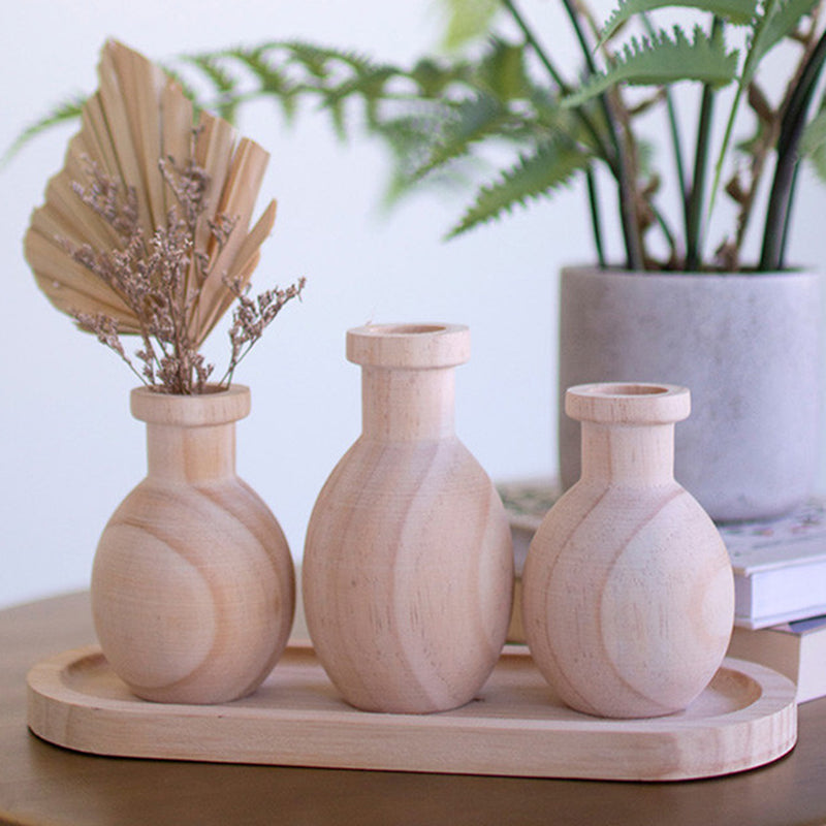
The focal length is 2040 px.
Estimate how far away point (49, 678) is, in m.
0.792
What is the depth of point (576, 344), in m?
0.941
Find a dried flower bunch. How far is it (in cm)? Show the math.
Pixel: (155, 227)
Endpoints: (112, 41), (189, 391)
Size in pixels = √((189 − 112)² + (391 − 41)²) = 358 px
Physical size ≈ 14.1 cm
Distance = focal length × physical size ÷ size in pixels = 2040 × 14.1 ÷ 358 = 80.3 cm
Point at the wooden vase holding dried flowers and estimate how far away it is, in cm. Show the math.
Pixel: (169, 294)
Endpoints: (133, 52), (205, 702)
Size in pixels = √((205 − 133)² + (702 − 52)²) = 654 px
Physical size ≈ 24.6 cm
Distance = focal length × physical size ÷ size in pixels = 2040 × 24.6 ÷ 654 = 76.7 cm
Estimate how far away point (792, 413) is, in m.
0.932
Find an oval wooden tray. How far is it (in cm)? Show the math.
Pixel: (420, 742)
Endpoints: (33, 711), (792, 737)
Size in pixels = √((792 − 33)² + (737 − 711)²) = 759 px
Physical size ≈ 27.7 cm
Distance = focal length × physical size ÷ size in pixels = 2040 × 27.7 ÷ 759 = 74.5 cm
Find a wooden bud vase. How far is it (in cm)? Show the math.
Pixel: (407, 538)
Endpoints: (407, 327), (407, 711)
Size in pixels = 711 − 327 = 384 px
Physical size ≈ 14.0 cm
Distance = focal length × physical size ÷ size in pixels = 2040 × 14.0 ÷ 384 = 74.4 cm
